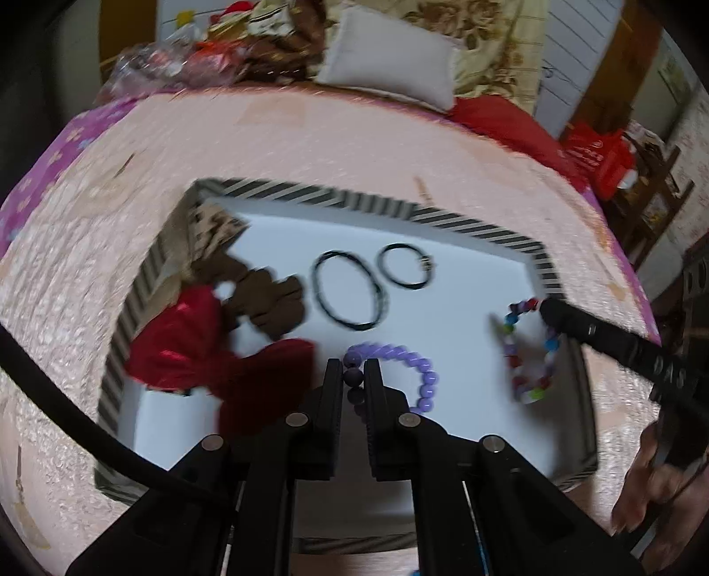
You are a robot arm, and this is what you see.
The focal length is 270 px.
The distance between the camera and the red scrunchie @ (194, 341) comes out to 11.7 cm.
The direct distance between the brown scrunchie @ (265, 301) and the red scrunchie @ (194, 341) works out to 4.7 cm.
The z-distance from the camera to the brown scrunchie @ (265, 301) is 14.8 cm.
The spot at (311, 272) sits 19.4 cm from the camera.
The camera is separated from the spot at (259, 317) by 14.6 cm.
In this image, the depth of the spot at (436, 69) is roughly 57.7 cm.
